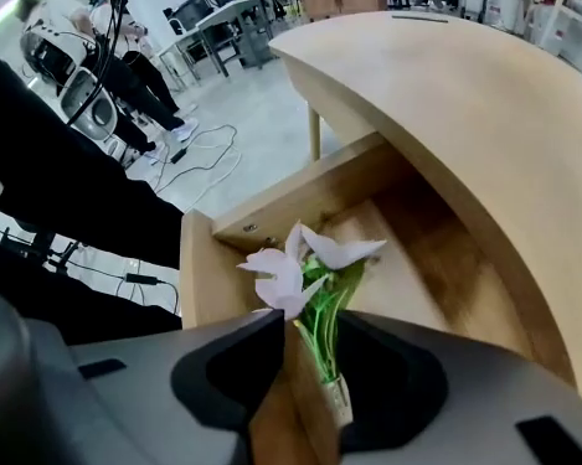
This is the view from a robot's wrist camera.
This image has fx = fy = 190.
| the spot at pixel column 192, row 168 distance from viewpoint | 40.9 inches. |
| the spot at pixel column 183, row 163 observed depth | 43.5 inches. |
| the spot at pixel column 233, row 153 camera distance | 38.7 inches. |
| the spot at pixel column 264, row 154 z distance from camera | 35.5 inches. |
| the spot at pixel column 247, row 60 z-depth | 69.8 inches. |
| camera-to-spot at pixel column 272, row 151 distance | 35.2 inches. |
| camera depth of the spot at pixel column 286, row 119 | 39.1 inches. |
